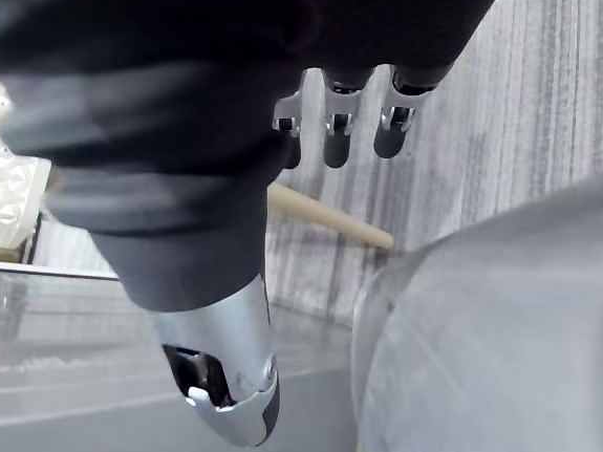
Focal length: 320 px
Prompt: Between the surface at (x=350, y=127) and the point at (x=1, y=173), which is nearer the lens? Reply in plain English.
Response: The closer one is the surface at (x=350, y=127).

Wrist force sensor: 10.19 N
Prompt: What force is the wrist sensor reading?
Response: The wrist force sensor reads 10.19 N.

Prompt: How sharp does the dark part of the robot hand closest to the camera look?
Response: Blurry and out of focus

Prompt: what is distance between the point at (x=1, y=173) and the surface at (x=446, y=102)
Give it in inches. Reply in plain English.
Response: About 20.6 inches apart.

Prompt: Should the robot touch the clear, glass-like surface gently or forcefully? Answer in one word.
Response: Gently

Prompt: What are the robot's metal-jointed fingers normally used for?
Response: Gripping and holding objects

